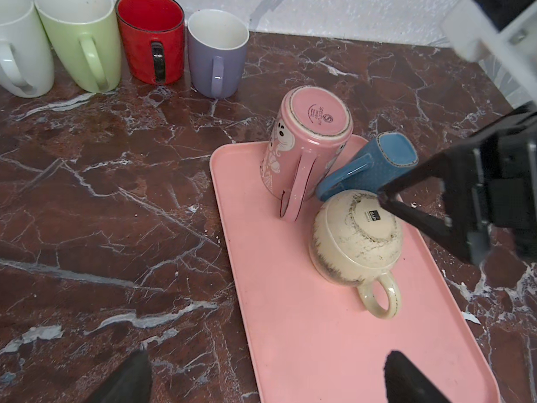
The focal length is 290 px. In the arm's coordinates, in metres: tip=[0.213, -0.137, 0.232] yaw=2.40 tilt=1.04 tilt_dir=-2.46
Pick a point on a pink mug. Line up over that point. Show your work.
Pink mug: pixel (310, 124)
Going straight down, the gripper lands at: (212, 391)
Gap right in the picture ~ 0.074 m
Gap up in the picture ~ 0.228 m
Picture right, in the arm's axes = (cos(yaw), sin(yaw)) = (cos(2.40), sin(2.40)) = (-0.737, 0.675)
Picture up, in the arm's axes = (-sin(yaw), cos(yaw)) = (-0.675, -0.737)
Move = gap right * picture right + gap up * picture up = 0.074 * (-0.737, 0.675) + 0.228 * (-0.675, -0.737) = (-0.208, -0.118) m
Target = tip + move = (0.213, -0.137) + (-0.208, -0.118) = (0.005, -0.255) m
Distance to move = sqrt((-0.208)**2 + (-0.118)**2) = 0.239 m
Already lined up (within 0.02 m)? 0.239 >= 0.02, so no
